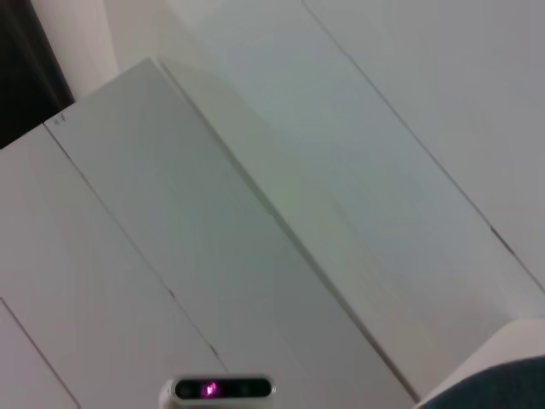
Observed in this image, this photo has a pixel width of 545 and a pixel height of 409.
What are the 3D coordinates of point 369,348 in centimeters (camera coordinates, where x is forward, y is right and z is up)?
(144.9, 25.4, -39.7)

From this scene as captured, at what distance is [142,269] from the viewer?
57.06 inches

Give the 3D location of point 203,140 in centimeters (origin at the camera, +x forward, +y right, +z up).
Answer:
(150.6, -22.0, 19.6)

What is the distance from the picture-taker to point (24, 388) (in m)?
1.393

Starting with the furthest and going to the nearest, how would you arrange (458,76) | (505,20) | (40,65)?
(40,65)
(458,76)
(505,20)

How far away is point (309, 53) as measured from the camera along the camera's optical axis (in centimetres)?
79.2

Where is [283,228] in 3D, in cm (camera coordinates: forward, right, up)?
(147.9, 1.6, -6.2)

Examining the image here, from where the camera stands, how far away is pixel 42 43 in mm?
2807

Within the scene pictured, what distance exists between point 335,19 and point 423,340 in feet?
2.410

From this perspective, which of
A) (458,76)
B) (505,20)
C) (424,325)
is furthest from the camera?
(424,325)

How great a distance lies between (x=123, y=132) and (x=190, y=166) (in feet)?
0.714

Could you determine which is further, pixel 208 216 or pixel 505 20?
pixel 208 216

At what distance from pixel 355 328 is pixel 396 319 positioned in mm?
278

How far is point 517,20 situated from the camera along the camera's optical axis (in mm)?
488

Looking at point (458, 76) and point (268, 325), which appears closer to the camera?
point (458, 76)

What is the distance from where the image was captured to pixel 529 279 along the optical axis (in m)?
0.704

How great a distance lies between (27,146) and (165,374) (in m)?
0.754

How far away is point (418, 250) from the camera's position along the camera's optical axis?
88.8 cm

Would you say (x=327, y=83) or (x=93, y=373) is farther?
(x=93, y=373)

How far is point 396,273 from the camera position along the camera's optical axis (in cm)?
101.7

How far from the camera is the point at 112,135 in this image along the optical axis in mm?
1497

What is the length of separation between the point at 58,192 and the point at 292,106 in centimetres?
85.4

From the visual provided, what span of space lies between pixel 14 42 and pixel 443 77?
118.14 inches
